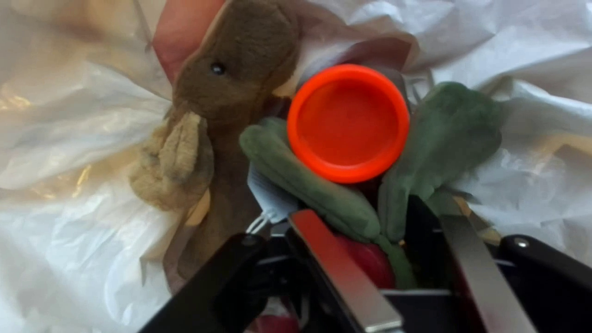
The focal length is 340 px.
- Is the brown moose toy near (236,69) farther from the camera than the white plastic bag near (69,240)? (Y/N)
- N.
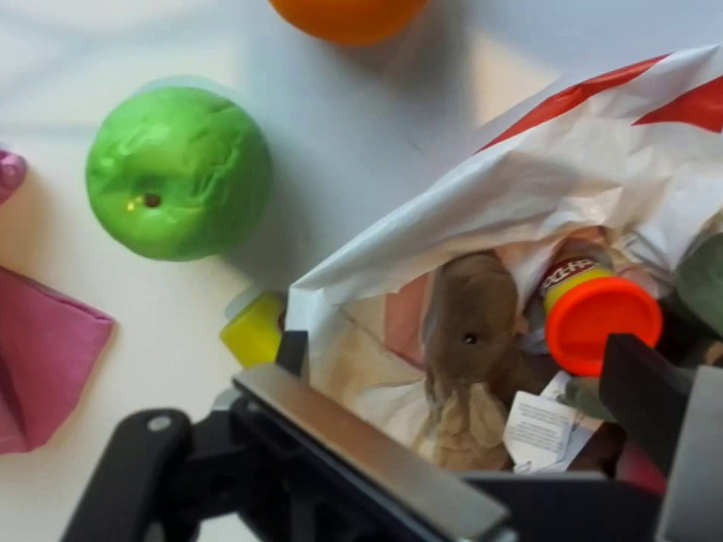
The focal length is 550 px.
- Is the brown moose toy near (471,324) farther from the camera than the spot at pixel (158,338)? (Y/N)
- N.
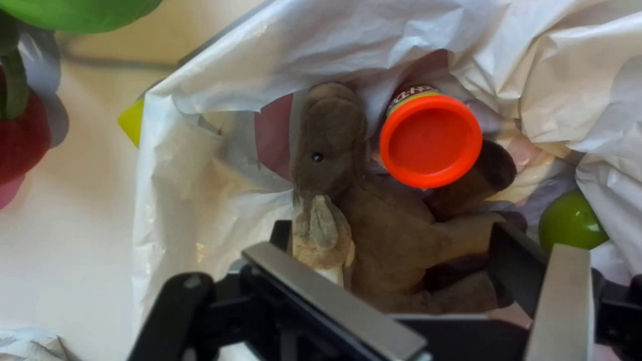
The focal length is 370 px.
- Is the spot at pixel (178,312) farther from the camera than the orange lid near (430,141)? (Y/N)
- N.
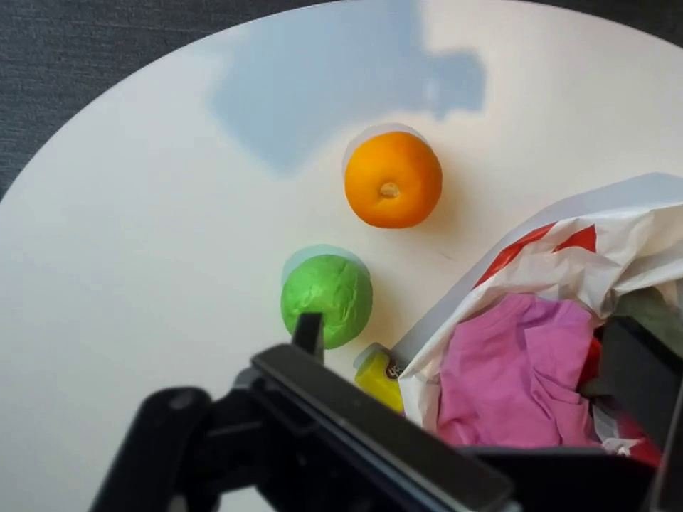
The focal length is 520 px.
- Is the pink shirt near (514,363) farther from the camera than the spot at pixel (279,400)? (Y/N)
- Y.
